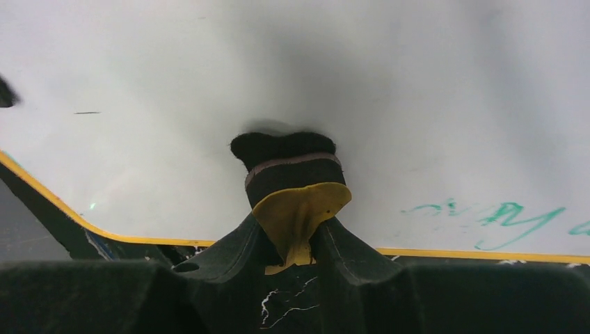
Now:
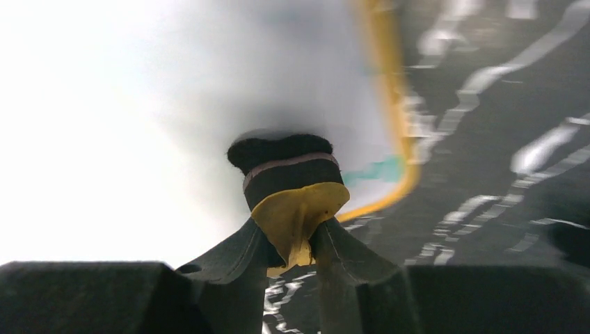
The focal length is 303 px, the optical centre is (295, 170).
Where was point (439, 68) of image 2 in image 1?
out of view
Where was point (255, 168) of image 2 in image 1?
moved
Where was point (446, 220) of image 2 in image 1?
out of view
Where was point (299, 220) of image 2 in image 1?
moved
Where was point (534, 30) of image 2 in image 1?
out of view
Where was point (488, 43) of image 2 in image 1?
out of view
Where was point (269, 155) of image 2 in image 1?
moved
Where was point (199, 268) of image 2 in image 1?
on the gripper
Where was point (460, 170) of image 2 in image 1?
out of view
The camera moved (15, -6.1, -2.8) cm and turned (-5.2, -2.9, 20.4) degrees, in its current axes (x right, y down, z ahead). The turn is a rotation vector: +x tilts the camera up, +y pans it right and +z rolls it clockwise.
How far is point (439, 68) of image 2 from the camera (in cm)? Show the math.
In image 1: out of view, so can't triangulate
Depth ~ 12.5 cm
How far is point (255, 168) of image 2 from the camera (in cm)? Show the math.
In image 1: it moved, so can't triangulate
Depth ~ 14.0 cm
